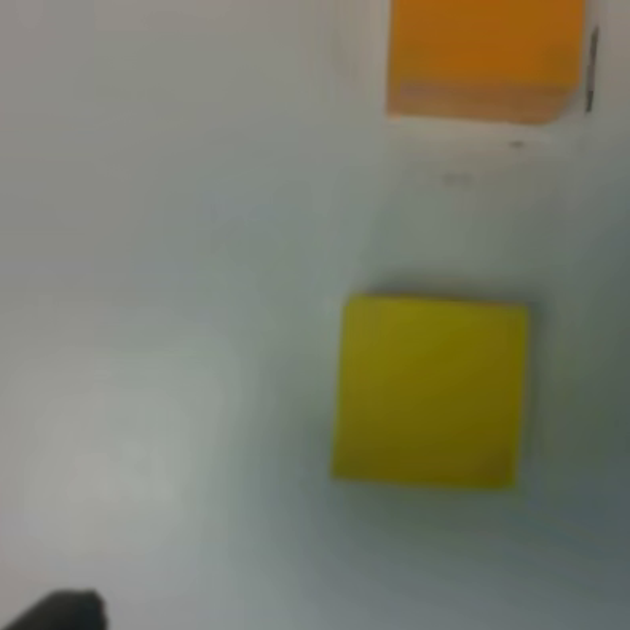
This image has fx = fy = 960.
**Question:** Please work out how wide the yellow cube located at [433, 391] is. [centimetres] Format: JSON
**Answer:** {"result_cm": 4}

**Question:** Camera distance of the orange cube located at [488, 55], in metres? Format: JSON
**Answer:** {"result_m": 0.19}

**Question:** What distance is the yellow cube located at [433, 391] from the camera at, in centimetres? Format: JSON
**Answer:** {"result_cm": 20}

